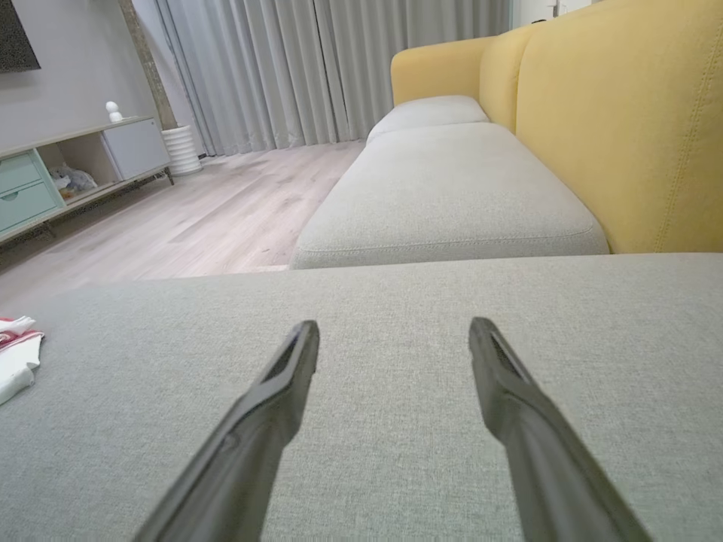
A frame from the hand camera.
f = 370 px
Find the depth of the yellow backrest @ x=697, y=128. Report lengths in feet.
Looks like 1.5 feet.
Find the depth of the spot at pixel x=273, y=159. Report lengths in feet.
Looks like 11.2 feet.
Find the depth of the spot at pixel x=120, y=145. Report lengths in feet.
Looks like 8.4 feet.
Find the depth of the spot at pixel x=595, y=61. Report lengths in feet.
Looks like 2.3 feet.
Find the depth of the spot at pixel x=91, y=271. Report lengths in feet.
Looks like 5.6 feet.
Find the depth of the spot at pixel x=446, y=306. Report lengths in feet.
Looks like 1.2 feet.
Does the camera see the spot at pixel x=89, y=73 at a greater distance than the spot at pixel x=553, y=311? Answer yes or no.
Yes
